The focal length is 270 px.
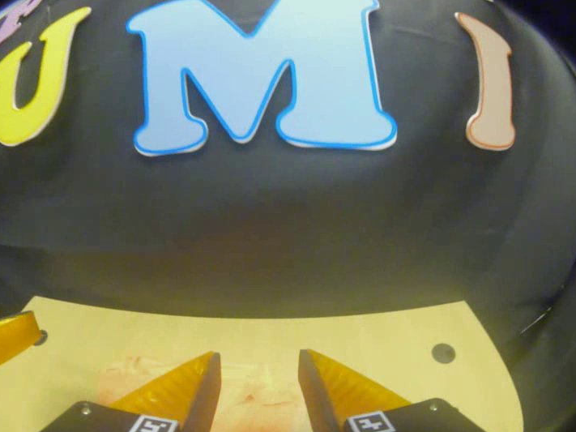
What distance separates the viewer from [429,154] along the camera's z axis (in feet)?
1.179

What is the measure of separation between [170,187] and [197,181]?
43mm

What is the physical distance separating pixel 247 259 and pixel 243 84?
308 millimetres

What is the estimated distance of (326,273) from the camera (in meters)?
0.447

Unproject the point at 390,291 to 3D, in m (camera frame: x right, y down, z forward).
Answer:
(0.211, 0.165, 0.479)

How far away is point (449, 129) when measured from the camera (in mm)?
340

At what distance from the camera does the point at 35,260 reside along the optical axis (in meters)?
0.354

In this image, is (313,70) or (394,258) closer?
(313,70)

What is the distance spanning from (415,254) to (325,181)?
0.234m

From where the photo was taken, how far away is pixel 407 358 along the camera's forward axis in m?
0.397

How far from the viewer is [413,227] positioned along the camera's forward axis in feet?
1.351

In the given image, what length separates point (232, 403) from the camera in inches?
11.91

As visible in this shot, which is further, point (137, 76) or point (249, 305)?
point (249, 305)

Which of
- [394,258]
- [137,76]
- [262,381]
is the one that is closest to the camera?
[137,76]

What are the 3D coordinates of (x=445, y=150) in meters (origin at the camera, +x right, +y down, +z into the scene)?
(0.256, -0.127, 0.354)

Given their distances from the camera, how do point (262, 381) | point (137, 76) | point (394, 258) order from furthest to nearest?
1. point (394, 258)
2. point (262, 381)
3. point (137, 76)

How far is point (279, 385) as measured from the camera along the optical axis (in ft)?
1.133

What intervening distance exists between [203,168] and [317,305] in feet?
1.162

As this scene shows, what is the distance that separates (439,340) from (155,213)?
0.623 metres

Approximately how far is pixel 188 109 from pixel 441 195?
41.7 cm

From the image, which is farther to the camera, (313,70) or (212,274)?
(212,274)

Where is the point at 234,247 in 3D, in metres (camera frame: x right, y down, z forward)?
(-0.086, 0.058, 0.413)

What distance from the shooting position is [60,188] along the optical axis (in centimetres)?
32.2
